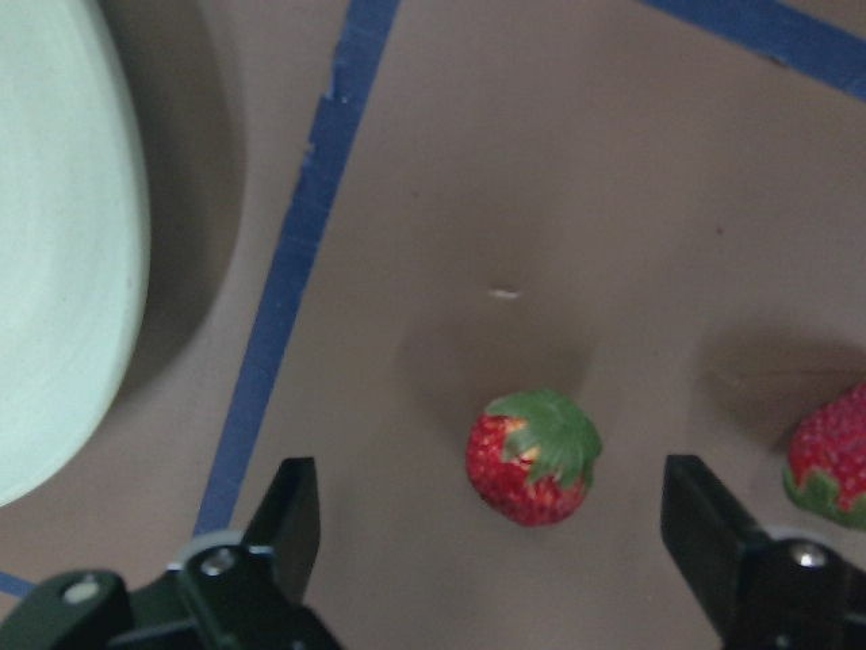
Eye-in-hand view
From the tips of the fingers, how far is it to the plate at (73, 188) in centimetres?
11.8 cm in a straight line.
